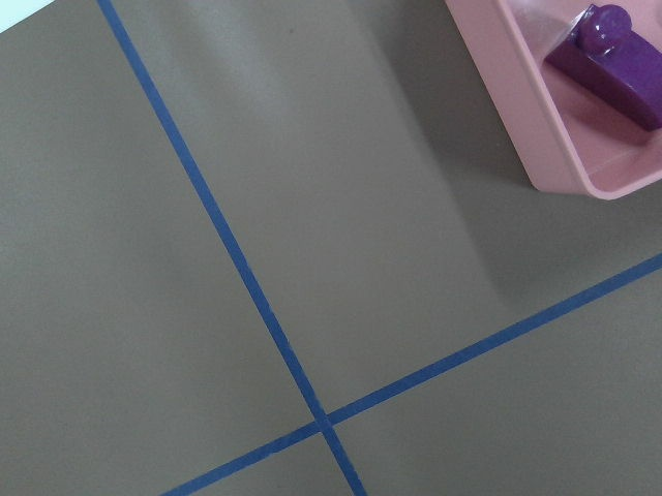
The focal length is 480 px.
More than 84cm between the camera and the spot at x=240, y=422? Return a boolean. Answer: false
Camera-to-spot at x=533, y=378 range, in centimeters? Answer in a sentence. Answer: The spot at x=533, y=378 has a depth from the camera of 37cm.
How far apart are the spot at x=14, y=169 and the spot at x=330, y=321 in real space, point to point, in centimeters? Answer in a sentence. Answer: The direct distance between the spot at x=14, y=169 and the spot at x=330, y=321 works out to 29cm.
